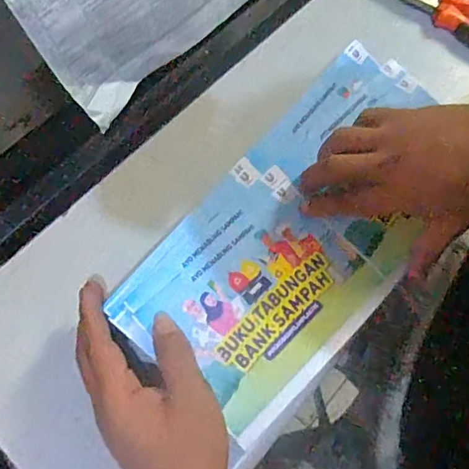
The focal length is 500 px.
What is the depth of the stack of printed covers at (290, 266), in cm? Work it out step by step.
Edges: (414, 80), (148, 359)
Physical size ≈ 30.1 cm
Size in pixels = sqrt((414 - 148)^2 + (359 - 80)^2) = 385 px
Distance = focal length * physical size / size in pixels = 500 * 30.1 / 385 = 39.1 cm
